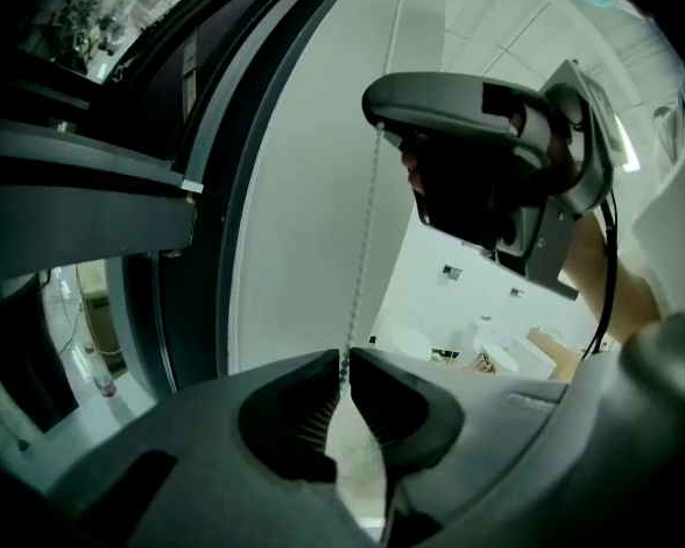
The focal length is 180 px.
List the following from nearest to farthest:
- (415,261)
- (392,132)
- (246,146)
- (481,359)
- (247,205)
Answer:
(392,132)
(246,146)
(247,205)
(481,359)
(415,261)

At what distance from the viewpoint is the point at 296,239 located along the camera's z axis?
0.230m

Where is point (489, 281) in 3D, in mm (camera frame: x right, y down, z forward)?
(1692, 101, 1689)

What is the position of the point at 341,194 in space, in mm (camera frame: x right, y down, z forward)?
(0, -103, 214)

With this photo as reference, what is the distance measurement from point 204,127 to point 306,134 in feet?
0.425

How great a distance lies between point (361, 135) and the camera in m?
0.194

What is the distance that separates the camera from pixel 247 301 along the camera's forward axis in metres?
0.255

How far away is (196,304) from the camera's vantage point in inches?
8.64

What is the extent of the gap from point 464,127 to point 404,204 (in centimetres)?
15.1

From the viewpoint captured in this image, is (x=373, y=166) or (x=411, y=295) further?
(x=411, y=295)

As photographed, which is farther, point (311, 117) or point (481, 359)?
point (481, 359)

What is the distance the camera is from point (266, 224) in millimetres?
226

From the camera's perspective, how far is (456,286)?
173.1cm

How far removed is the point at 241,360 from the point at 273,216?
0.889 ft

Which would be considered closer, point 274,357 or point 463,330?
point 274,357

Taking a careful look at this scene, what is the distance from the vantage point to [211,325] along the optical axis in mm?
228

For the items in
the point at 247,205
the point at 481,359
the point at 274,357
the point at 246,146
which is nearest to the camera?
the point at 246,146

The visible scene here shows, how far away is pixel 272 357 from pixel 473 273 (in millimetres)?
2113

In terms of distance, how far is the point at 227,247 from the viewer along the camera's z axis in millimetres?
212

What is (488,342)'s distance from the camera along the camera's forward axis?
1.555 metres

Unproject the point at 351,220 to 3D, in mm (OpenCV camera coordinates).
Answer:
(12, -69, 221)

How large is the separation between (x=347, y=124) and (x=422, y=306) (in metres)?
1.892

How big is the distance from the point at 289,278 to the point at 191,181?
176 mm
